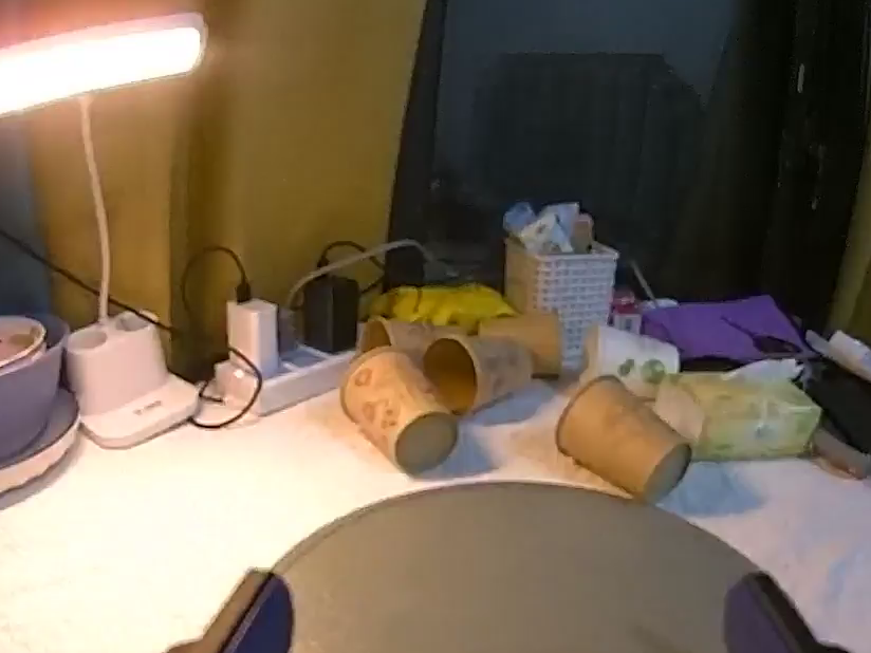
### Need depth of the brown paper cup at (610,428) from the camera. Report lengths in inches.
about 17.6 inches

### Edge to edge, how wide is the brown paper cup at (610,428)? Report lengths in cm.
about 5.9 centimeters

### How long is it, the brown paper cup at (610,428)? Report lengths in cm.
about 9.7 centimeters

